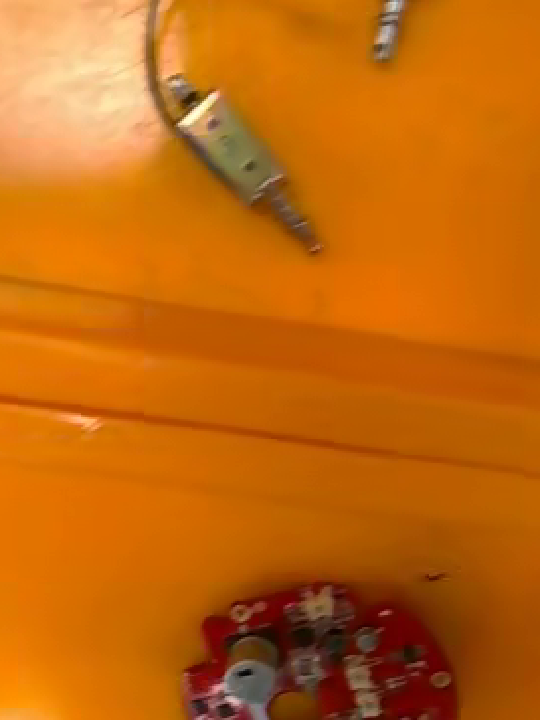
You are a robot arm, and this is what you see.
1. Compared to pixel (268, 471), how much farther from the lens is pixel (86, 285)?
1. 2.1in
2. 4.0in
1
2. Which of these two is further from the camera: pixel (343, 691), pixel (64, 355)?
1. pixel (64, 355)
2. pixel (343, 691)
2
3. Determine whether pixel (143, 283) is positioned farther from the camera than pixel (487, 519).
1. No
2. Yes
2
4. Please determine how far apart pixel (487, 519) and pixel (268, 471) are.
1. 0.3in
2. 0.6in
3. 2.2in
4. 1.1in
3
